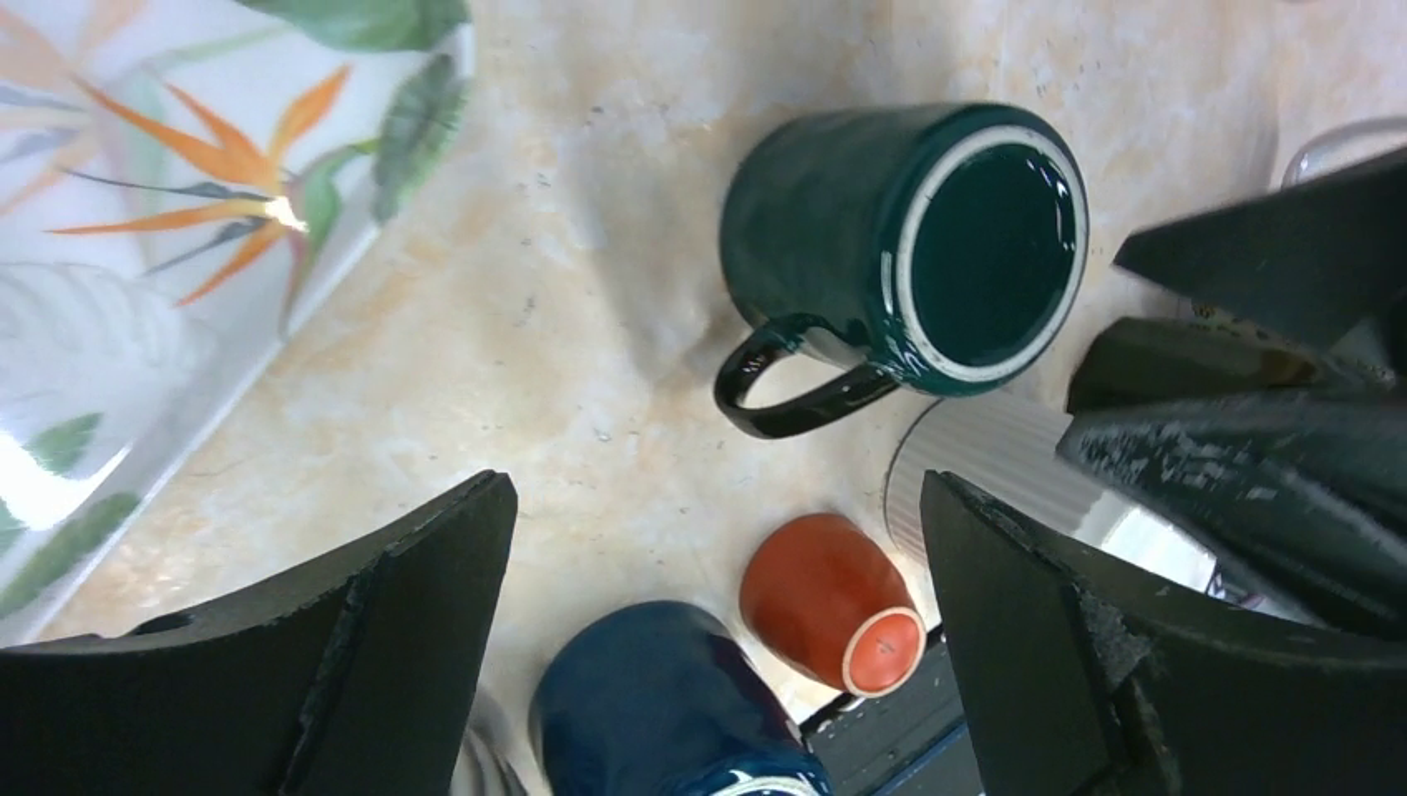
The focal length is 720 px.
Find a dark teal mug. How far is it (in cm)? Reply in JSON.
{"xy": [906, 231], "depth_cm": 18.1}
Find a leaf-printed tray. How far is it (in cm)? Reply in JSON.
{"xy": [226, 128], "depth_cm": 18.2}
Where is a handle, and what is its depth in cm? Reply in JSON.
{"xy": [851, 390], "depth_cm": 20.8}
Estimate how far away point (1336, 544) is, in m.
0.131
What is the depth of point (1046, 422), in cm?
28.1
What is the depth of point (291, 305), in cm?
19.0
